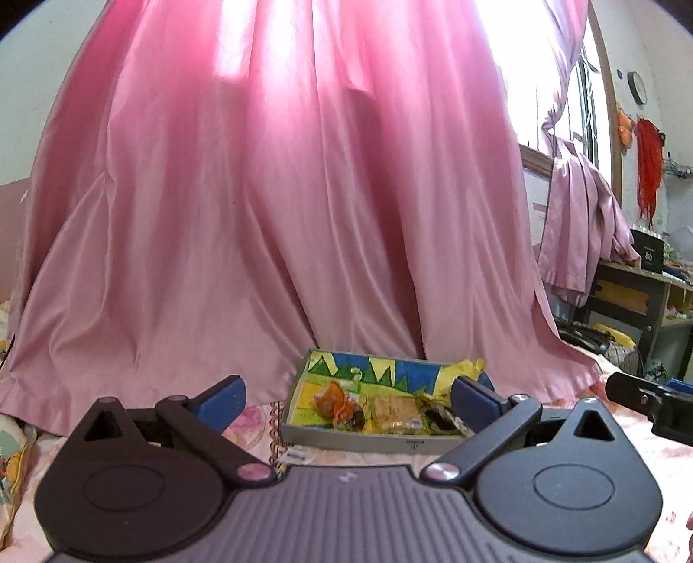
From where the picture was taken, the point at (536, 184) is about 81.4cm away.
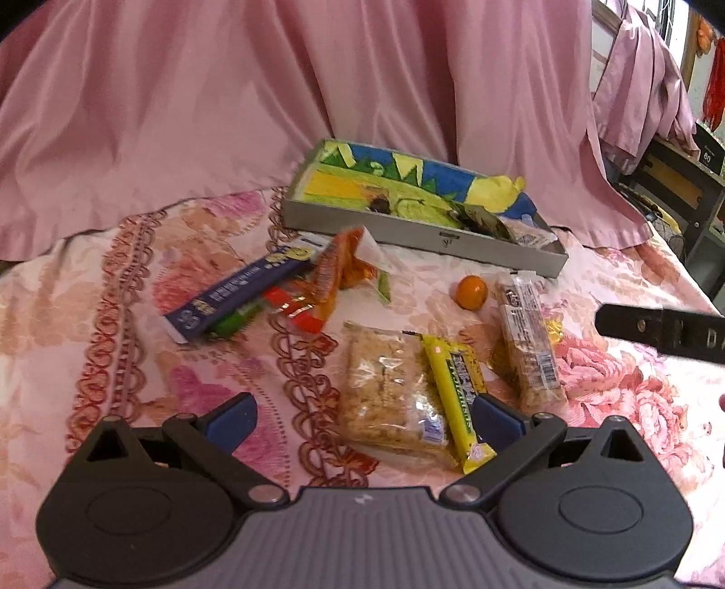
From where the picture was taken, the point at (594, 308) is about 36.1cm away.
